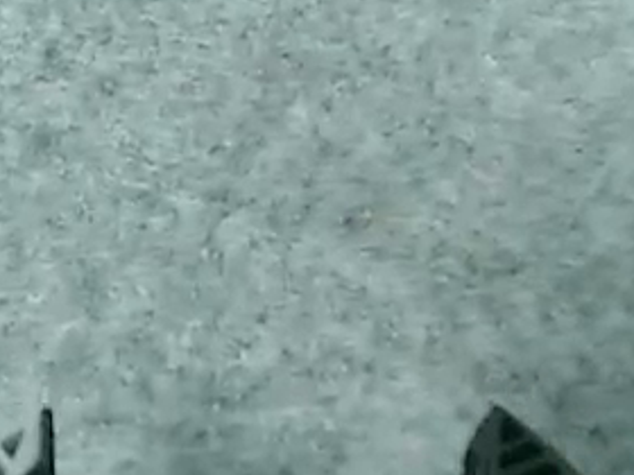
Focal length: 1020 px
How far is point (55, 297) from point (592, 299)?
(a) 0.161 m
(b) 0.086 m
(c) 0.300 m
b
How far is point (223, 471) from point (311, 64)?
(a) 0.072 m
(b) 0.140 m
a
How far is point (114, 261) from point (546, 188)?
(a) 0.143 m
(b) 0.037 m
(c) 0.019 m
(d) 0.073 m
d
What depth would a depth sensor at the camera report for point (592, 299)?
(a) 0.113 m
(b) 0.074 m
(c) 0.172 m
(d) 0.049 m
c
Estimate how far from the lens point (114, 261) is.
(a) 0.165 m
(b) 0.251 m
a
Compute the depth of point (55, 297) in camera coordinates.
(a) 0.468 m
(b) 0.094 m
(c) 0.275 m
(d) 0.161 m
d
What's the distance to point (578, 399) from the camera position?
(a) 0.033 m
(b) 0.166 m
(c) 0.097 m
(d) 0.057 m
b
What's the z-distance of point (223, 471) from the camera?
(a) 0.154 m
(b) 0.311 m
a
